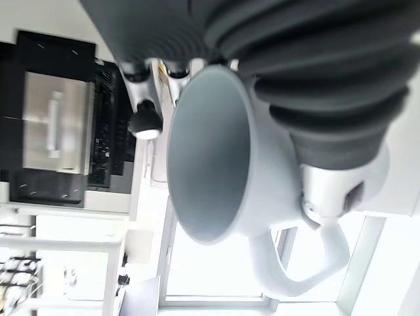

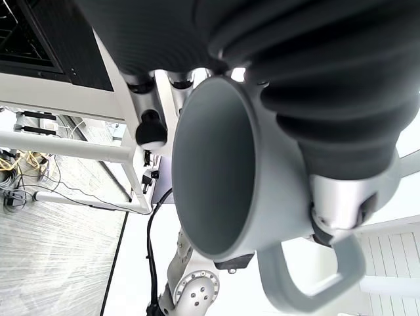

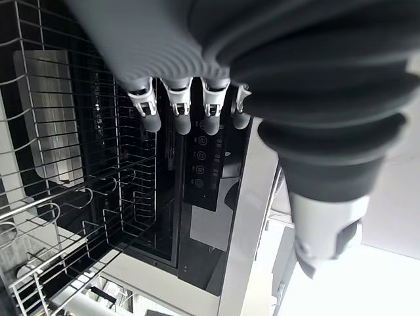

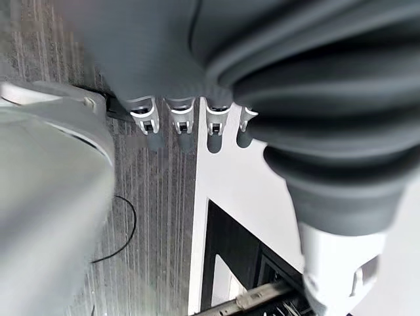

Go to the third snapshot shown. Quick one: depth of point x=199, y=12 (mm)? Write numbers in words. Seventy-one millimetres.
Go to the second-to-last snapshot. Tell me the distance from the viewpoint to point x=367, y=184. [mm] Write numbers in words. Sixty-six millimetres.
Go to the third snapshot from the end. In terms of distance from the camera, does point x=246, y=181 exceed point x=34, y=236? Nope.
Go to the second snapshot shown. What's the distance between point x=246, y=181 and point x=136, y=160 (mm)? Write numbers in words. Five hundred ninety-one millimetres.
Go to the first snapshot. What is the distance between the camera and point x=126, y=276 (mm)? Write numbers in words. Nine hundred eighty-nine millimetres.
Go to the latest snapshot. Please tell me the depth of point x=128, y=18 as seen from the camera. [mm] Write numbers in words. Fifty-four millimetres.
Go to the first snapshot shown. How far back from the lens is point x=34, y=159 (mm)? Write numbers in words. Five hundred ninety-two millimetres.
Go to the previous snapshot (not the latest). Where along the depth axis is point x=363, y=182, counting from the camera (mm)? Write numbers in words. Sixty-four millimetres.
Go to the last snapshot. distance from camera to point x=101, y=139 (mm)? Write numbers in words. Two hundred twenty-four millimetres.
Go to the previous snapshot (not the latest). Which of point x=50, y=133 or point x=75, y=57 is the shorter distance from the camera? Point x=75, y=57.
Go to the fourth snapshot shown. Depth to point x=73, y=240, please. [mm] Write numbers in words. One hundred fifty-three millimetres.
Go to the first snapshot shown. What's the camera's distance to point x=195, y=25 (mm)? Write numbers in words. Sixty millimetres.
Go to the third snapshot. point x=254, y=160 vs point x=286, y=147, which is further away Point x=254, y=160.
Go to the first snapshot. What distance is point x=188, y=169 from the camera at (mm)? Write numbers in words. One hundred thirty-five millimetres.
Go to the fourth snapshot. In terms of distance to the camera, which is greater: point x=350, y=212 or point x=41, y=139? Point x=41, y=139.
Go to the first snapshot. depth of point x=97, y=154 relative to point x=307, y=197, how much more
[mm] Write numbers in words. Seven hundred seventy-seven millimetres.
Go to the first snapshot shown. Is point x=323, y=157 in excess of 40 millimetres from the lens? Yep.
